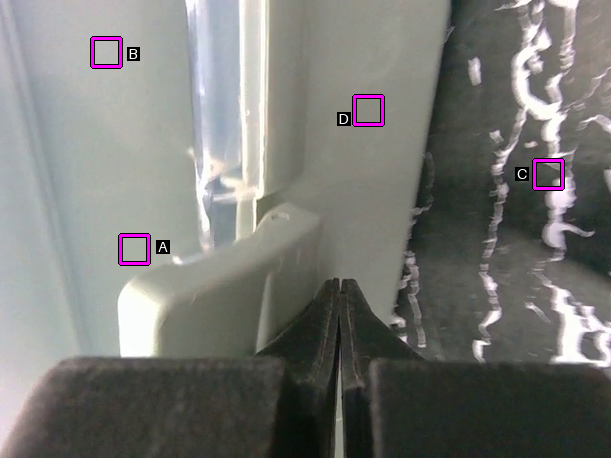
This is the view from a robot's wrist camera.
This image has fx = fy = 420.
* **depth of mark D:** 164 mm
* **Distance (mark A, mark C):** 157 mm
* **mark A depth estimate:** 150 mm
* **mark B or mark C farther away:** mark C
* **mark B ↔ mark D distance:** 92 mm
